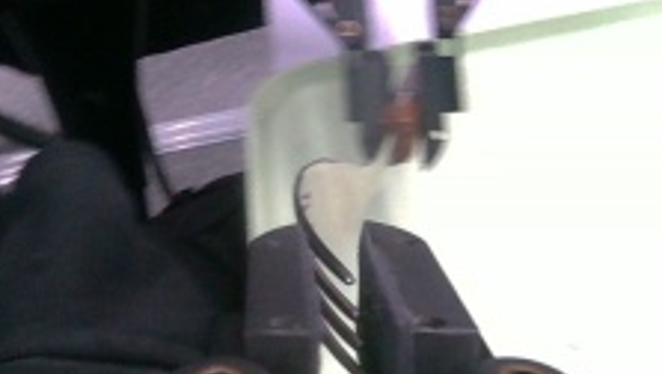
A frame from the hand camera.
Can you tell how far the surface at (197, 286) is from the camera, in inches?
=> about 11.2 inches
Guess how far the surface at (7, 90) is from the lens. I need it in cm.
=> about 179.1 centimeters
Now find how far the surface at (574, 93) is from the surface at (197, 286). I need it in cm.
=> about 19.8 centimeters
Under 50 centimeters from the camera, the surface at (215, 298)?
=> yes
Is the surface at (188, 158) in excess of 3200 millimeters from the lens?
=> no
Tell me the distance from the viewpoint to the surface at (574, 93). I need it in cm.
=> about 32.0 centimeters
